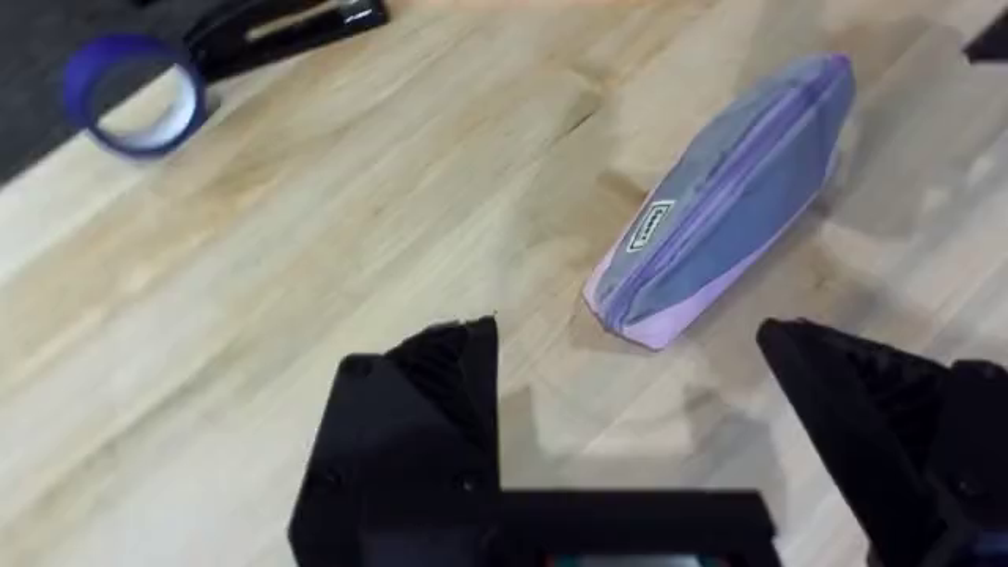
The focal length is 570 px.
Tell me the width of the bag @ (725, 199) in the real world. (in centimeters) 7.6 centimeters.
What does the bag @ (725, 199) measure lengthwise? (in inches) 8.6 inches.
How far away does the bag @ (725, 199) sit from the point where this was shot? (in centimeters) 31.6 centimeters.
